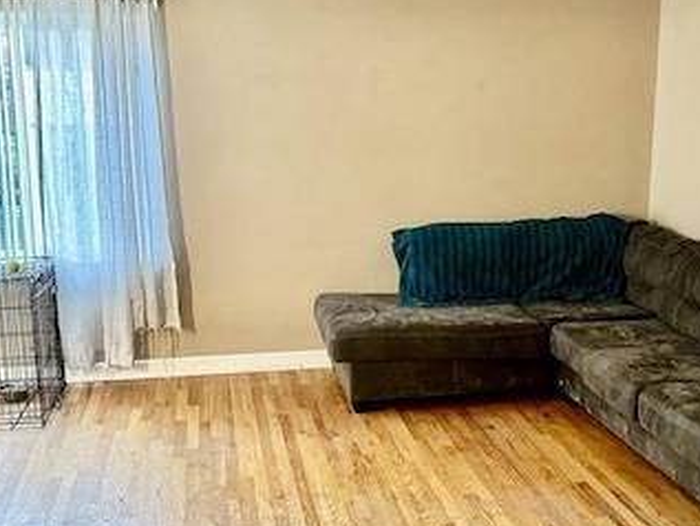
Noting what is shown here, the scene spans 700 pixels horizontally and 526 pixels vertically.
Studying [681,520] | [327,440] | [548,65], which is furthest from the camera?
[548,65]

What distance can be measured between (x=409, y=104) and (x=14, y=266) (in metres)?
2.13

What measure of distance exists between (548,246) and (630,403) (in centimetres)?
161

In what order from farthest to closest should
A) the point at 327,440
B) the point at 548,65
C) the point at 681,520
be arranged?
the point at 548,65
the point at 327,440
the point at 681,520

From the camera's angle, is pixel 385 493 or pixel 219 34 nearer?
pixel 385 493

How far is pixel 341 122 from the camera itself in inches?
207

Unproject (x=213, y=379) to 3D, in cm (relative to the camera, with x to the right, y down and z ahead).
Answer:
(-71, 62, 532)

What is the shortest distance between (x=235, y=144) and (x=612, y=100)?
82.0 inches

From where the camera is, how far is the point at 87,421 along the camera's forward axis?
470 cm

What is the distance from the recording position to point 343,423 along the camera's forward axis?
4.60m

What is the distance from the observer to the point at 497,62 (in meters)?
5.30

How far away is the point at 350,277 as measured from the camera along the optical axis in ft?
17.7

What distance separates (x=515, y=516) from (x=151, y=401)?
7.05 ft

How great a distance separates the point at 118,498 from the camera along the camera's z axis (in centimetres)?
381

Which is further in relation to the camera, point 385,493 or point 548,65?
point 548,65

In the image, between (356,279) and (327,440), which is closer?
(327,440)

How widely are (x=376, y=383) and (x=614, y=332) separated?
115 cm

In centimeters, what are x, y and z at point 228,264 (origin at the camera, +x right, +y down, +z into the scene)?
(-63, 1, 530)

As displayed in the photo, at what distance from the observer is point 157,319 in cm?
520

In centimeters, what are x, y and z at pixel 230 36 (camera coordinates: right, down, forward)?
(-59, -113, 511)

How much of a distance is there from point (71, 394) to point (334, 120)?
192cm

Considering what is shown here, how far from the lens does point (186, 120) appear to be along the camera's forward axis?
203 inches

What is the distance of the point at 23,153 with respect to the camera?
16.4 ft
